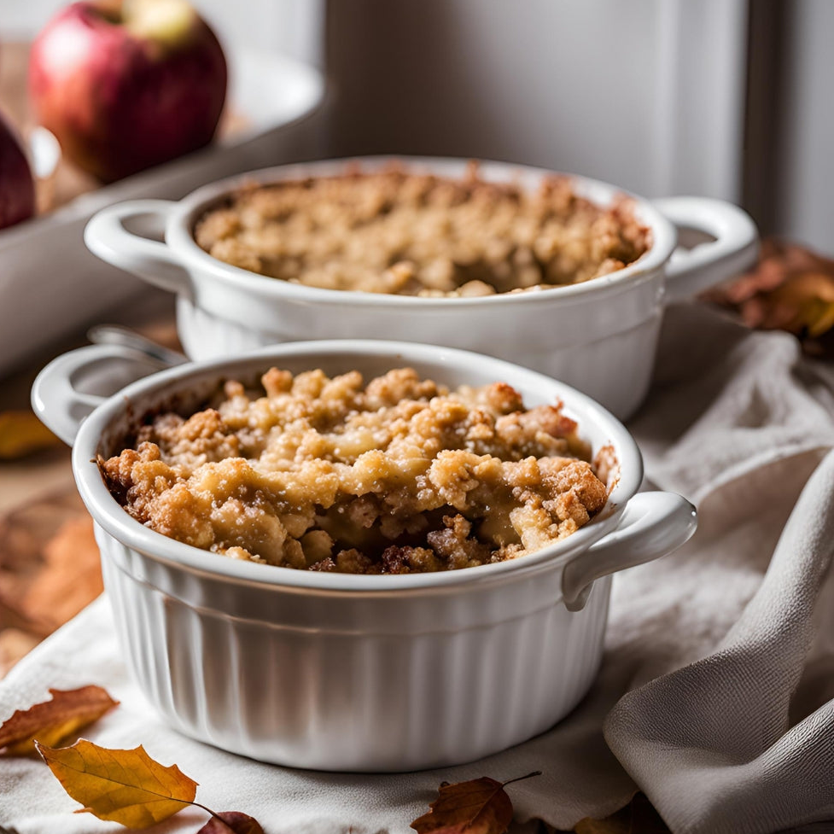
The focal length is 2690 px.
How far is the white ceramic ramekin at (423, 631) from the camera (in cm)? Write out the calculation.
Edge pixels: (93, 531), (694, 531)
Real span: about 14.4 cm
Apparent span = 694 - 93 = 601 px
Depth = focal length * real span / apparent span = 2690 * 14.4 / 601 = 64.5 cm
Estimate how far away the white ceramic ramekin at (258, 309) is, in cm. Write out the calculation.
Edge pixels: (97, 212), (700, 292)
Real span: about 17.3 cm
Apparent span = sqrt((700 - 97)^2 + (292 - 212)^2) = 608 px
Depth = focal length * real span / apparent span = 2690 * 17.3 / 608 = 76.5 cm
